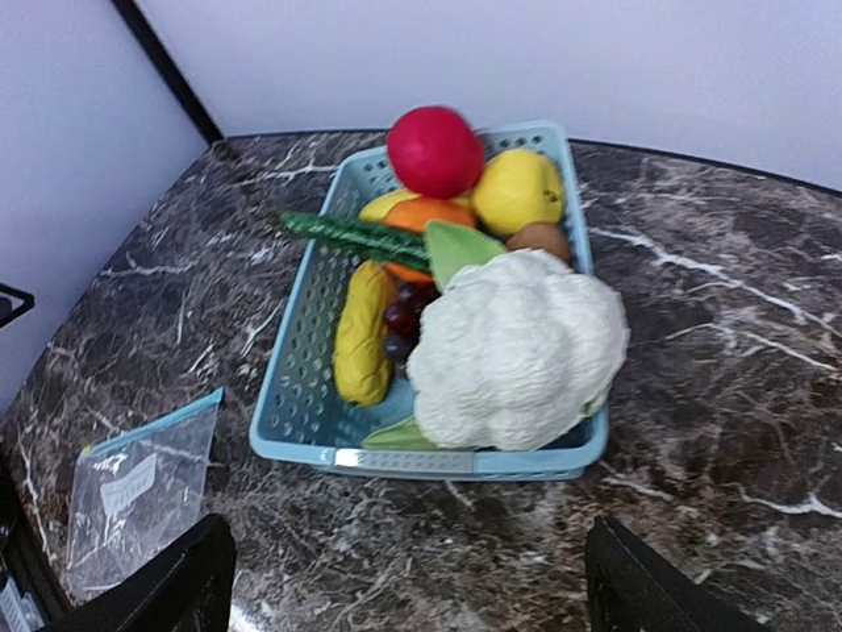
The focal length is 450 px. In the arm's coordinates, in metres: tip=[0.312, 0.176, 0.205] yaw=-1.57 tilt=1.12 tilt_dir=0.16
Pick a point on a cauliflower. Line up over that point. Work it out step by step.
Cauliflower: at (524, 336)
Where the gripper would land: (507, 583)
Error right in the image: about 0.031 m
Error up in the image: about 0.093 m
Image right, in the arm's axes = (cos(yaw), sin(yaw)) = (cos(-1.57), sin(-1.57)) = (0.001, -1.000)
Image up, in the arm's axes = (-sin(yaw), cos(yaw)) = (1.000, 0.001)
Move = error right * image right + error up * image up = 0.031 * (0.001, -1.000) + 0.093 * (1.000, 0.001) = (0.093, -0.031) m
Goal = tip + move = (0.312, 0.176) + (0.093, -0.031) = (0.405, 0.145) m
Distance to move = sqrt(0.093^2 + (-0.031)^2) = 0.098 m
Lined up already (within 0.02 m)? 0.098 >= 0.02, so no
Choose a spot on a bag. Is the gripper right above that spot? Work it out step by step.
Bag: at (138, 481)
Where the gripper would land: (507, 583)
Error right in the image: about -0.345 m
Error up in the image: about 0.081 m
Image right, in the arm's axes = (cos(yaw), sin(yaw)) = (cos(-1.57), sin(-1.57)) = (0.001, -1.000)
Image up, in the arm's axes = (-sin(yaw), cos(yaw)) = (1.000, 0.001)
Move = error right * image right + error up * image up = -0.345 * (0.001, -1.000) + 0.081 * (1.000, 0.001) = (0.081, 0.345) m
Goal = tip + move = (0.312, 0.176) + (0.081, 0.345) = (0.393, 0.521) m
Distance to move = sqrt(0.081^2 + 0.345^2) = 0.354 m
Lined up (within 0.02 m)? 0.354 >= 0.02, so no
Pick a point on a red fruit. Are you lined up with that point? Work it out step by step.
Red fruit: at (437, 154)
Where the gripper would land: (507, 583)
Error right in the image: about -0.004 m
Error up in the image: about 0.279 m
Image right, in the arm's axes = (cos(yaw), sin(yaw)) = (cos(-1.57), sin(-1.57)) = (0.001, -1.000)
Image up, in the arm's axes = (-sin(yaw), cos(yaw)) = (1.000, 0.001)
Move = error right * image right + error up * image up = -0.004 * (0.001, -1.000) + 0.279 * (1.000, 0.001) = (0.279, 0.004) m
Goal = tip + move = (0.312, 0.176) + (0.279, 0.004) = (0.591, 0.180) m
Distance to move = sqrt(0.279^2 + 0.004^2) = 0.279 m
Lined up (within 0.02 m)? 0.279 >= 0.02, so no
